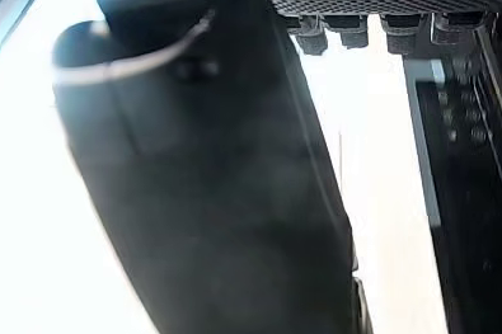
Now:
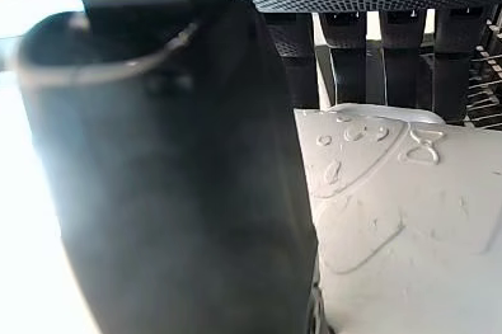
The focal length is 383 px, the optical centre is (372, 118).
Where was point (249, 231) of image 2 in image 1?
on the gripper
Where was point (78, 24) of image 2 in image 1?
on the gripper
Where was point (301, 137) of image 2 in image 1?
out of view
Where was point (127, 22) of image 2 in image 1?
on the gripper
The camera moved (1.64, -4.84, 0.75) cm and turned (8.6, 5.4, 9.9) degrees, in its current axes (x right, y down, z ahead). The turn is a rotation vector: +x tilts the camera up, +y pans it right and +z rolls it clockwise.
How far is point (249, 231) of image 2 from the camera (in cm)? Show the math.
Match in image 1: it moves with the camera, so can't triangulate
Depth ≈ 5.4 cm
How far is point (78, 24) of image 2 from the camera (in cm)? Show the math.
Match in image 1: it moves with the camera, so can't triangulate
Depth ≈ 4.6 cm
